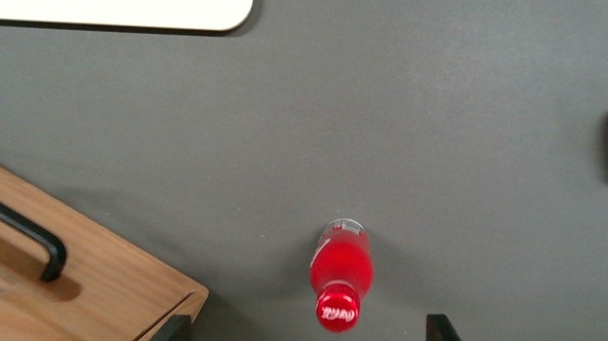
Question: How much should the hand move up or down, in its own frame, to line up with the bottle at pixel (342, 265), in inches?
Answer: down 0.8 inches

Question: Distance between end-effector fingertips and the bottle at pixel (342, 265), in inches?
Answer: 5.2 inches

